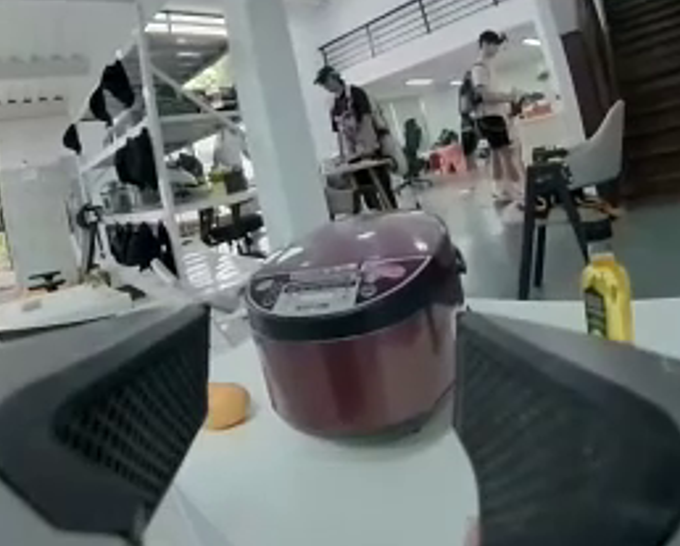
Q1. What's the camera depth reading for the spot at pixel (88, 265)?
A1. 2501 mm

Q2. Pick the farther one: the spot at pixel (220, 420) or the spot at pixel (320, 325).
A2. the spot at pixel (220, 420)

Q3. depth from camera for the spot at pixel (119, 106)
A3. 1946 mm

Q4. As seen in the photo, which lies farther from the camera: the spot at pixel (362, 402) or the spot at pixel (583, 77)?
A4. the spot at pixel (583, 77)

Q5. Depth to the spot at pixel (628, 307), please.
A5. 427 mm

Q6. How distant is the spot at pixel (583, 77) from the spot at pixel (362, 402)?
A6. 2792 mm

